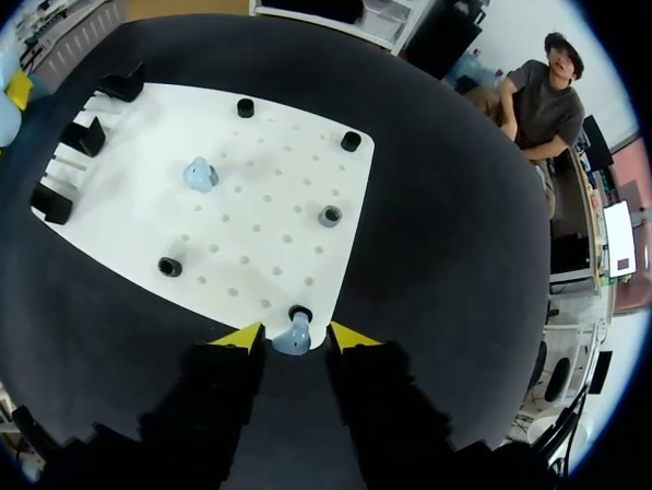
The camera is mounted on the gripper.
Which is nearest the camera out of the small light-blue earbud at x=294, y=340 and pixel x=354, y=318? The small light-blue earbud at x=294, y=340.
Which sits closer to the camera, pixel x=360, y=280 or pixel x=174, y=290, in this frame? Pixel x=174, y=290.
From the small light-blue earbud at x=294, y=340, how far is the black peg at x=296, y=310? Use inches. 1.2 inches.
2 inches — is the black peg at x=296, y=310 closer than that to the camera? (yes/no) No.
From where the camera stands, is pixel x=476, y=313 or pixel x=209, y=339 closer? Pixel x=209, y=339.
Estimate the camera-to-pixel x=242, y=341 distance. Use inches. 3.3 inches.
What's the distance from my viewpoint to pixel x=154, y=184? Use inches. 4.8 inches.
